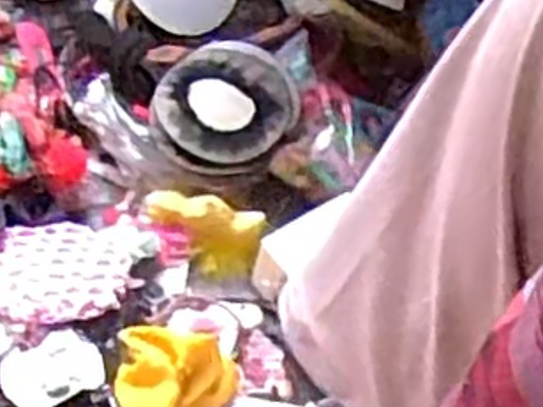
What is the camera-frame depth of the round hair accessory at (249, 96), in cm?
78.5
